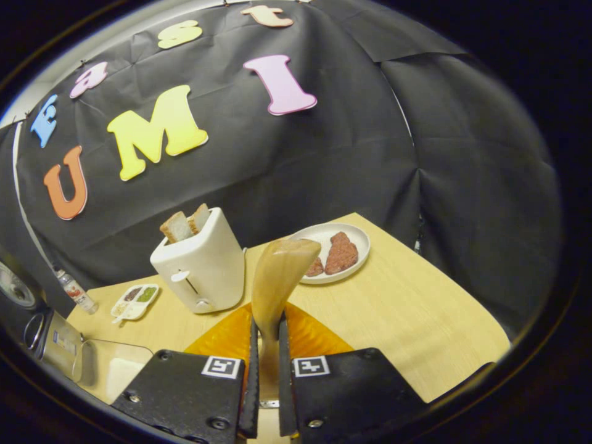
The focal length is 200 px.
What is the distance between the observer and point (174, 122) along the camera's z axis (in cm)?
48.7

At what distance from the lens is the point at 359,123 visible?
0.616m

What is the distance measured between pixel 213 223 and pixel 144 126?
0.530 meters

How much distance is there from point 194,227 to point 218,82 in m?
0.583

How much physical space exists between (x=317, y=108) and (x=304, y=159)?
217 millimetres

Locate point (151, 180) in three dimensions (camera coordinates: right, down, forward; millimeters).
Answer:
(-463, -160, 509)

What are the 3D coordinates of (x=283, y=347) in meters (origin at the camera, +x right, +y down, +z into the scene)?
(-0.003, 0.072, 0.082)

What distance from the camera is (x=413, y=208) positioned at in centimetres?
77.7

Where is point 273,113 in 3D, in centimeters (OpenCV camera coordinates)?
(-5.7, -39.1, 54.5)

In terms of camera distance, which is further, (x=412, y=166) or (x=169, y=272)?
(x=412, y=166)

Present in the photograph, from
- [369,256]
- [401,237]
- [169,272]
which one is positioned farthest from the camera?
[401,237]

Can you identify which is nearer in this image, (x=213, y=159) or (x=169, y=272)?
(x=169, y=272)

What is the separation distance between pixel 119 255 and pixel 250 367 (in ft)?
2.620

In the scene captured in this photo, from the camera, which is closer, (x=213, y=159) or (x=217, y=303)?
(x=217, y=303)

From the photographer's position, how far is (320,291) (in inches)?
13.08

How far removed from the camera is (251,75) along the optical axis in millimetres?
496

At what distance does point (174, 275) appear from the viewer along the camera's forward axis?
0.881 feet

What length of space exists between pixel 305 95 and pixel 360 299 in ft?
2.211

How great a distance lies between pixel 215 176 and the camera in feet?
1.835

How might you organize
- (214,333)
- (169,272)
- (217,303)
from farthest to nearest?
(217,303)
(169,272)
(214,333)

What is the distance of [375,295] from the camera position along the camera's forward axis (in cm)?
28.7

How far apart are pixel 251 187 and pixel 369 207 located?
1.434 feet

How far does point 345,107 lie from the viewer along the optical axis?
0.590 m
